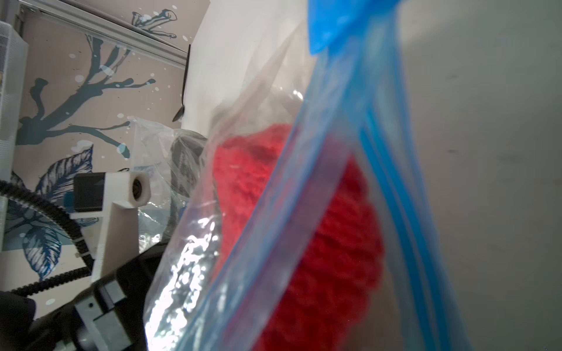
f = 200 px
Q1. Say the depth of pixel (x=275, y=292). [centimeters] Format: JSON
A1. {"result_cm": 8.6}

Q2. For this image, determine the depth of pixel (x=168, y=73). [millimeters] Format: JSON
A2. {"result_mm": 619}

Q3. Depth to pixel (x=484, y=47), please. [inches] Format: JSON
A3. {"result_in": 2.6}

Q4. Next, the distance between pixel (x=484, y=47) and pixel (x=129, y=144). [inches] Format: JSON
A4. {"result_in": 28.1}

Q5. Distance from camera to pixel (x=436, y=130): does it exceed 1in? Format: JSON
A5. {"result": true}

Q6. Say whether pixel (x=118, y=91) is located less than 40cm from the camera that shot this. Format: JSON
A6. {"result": false}

